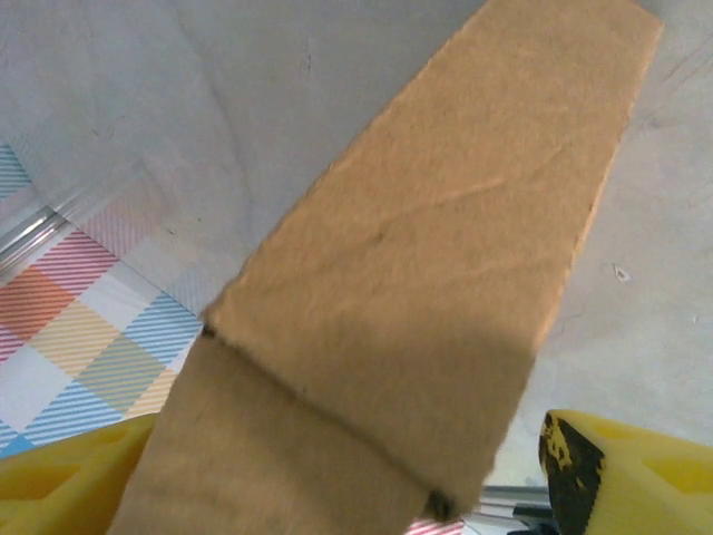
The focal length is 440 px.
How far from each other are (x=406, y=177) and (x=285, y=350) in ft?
0.122

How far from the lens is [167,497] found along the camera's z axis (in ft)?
0.208

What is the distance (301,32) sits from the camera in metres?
0.188

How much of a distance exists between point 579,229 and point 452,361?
3.6cm

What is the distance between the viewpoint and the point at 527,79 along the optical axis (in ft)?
0.295

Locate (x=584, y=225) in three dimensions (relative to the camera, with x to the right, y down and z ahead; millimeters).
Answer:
(43, -8, 81)

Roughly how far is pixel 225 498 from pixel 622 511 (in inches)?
2.37

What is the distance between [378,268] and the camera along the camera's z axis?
0.073m

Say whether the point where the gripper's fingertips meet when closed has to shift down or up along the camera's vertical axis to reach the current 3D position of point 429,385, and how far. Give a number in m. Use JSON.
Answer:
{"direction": "up", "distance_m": 0.017}

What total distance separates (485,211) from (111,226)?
574 mm

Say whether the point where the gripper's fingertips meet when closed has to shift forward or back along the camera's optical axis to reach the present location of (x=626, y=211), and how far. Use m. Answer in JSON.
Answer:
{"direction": "forward", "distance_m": 0.075}

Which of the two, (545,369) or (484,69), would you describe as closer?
(484,69)

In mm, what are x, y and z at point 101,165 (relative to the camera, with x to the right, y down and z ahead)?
(-240, -100, 418)

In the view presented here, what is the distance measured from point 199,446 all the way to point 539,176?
76 millimetres

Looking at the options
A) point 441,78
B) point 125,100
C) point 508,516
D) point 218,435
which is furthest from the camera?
point 508,516

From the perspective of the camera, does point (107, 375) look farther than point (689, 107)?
Yes

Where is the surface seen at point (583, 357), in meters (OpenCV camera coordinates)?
(0.130, 0.049, 0.244)

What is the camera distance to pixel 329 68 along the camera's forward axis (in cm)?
19.5

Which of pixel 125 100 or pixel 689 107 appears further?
pixel 125 100

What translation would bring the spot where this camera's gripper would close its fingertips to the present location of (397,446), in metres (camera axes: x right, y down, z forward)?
(0.005, -0.008, -0.027)

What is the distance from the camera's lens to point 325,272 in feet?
0.237

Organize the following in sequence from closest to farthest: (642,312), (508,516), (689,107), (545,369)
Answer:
(689,107), (642,312), (545,369), (508,516)

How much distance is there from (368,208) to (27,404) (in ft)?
2.309

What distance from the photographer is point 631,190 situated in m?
0.161

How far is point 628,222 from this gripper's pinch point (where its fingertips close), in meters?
0.143

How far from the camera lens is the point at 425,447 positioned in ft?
0.215

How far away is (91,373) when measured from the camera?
24.62 inches
